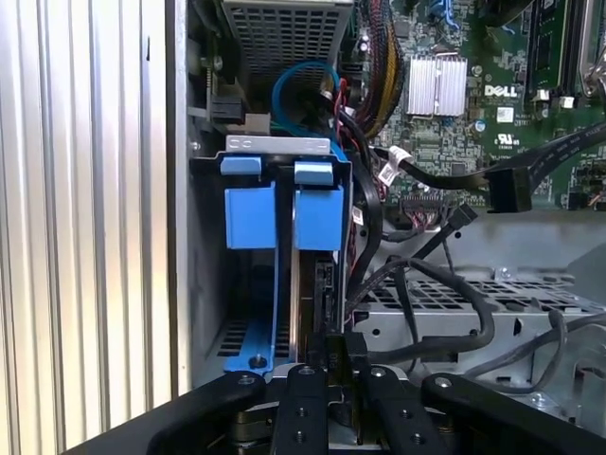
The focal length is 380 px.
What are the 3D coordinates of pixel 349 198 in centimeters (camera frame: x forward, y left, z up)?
(16.5, -2.0, 1.4)

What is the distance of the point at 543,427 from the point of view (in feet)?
0.29

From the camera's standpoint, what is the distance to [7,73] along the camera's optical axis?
296 millimetres

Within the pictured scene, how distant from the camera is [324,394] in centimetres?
10.2

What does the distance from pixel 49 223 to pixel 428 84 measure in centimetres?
32.4

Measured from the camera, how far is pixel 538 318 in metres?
0.23

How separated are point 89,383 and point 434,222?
1.064ft

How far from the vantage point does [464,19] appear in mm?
284

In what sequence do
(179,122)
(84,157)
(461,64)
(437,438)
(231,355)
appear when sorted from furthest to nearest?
1. (84,157)
2. (461,64)
3. (231,355)
4. (179,122)
5. (437,438)

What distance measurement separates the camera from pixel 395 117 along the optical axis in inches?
11.46

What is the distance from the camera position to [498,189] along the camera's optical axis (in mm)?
119

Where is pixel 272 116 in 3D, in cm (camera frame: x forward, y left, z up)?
(21.7, 1.8, 6.7)

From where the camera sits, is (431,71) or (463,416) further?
(431,71)

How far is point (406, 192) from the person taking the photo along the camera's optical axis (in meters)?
0.30

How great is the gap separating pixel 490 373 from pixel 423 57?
228 mm

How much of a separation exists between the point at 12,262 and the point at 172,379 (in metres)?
0.25

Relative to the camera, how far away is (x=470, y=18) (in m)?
0.28

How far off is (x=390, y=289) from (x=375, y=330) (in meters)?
0.05

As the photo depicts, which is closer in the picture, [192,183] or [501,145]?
[192,183]

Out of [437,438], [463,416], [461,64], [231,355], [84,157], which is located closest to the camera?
[437,438]

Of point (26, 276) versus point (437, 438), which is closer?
point (437, 438)

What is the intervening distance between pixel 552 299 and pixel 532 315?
0.05m

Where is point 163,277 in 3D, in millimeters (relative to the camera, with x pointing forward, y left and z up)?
(319, 120, -39)
